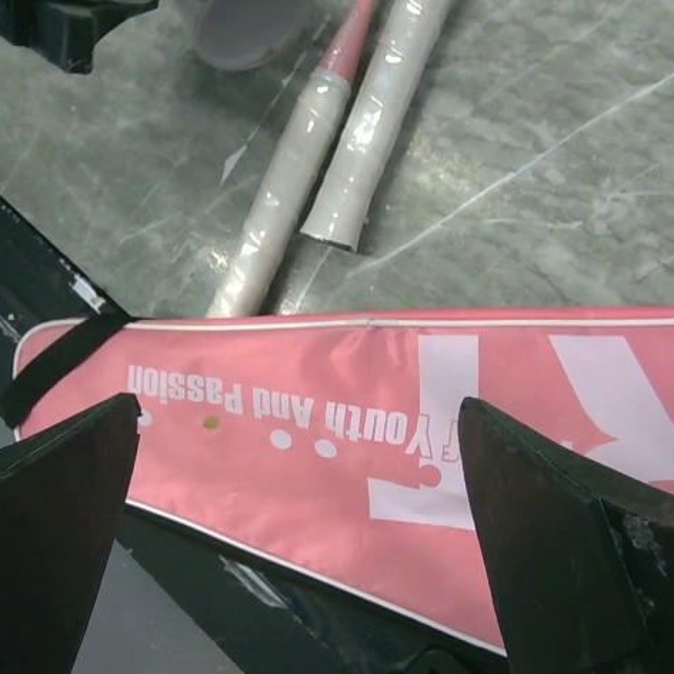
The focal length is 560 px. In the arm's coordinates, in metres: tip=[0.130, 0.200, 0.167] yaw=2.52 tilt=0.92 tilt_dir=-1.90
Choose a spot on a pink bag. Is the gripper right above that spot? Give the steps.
Pink bag: at (300, 434)
Where the gripper would land: (401, 377)
Offset right in the image ≈ -0.052 m
Offset up in the image ≈ -0.031 m
Image right, in the arm's axes = (cos(yaw), sin(yaw)) = (cos(2.52), sin(2.52)) = (-0.813, 0.582)
Image up, in the arm's axes = (-sin(yaw), cos(yaw)) = (-0.582, -0.813)
Move = offset right · image right + offset up · image up = -0.052 · (-0.813, 0.582) + (-0.031) · (-0.582, -0.813) = (0.060, -0.005) m
Target = tip + move = (0.130, 0.200) + (0.060, -0.005) = (0.190, 0.195) m
Length of the move = √(0.060² + (-0.005)²) = 0.060 m
Lined up (within 0.02 m)? 0.060 ≥ 0.02, so no
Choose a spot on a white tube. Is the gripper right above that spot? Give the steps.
White tube: at (414, 22)
Where the gripper would land: (401, 377)
Offset right in the image ≈ 0.004 m
Offset up in the image ≈ 0.171 m
Image right, in the arm's axes = (cos(yaw), sin(yaw)) = (cos(2.52), sin(2.52)) = (-0.813, 0.582)
Image up, in the arm's axes = (-sin(yaw), cos(yaw)) = (-0.582, -0.813)
Move = offset right · image right + offset up · image up = 0.004 · (-0.813, 0.582) + 0.171 · (-0.582, -0.813) = (-0.103, -0.137) m
Target = tip + move = (0.130, 0.200) + (-0.103, -0.137) = (0.027, 0.063) m
Length of the move = √((-0.103)² + (-0.137)²) = 0.171 m
Lined up (within 0.02 m)? 0.171 ≥ 0.02, so no
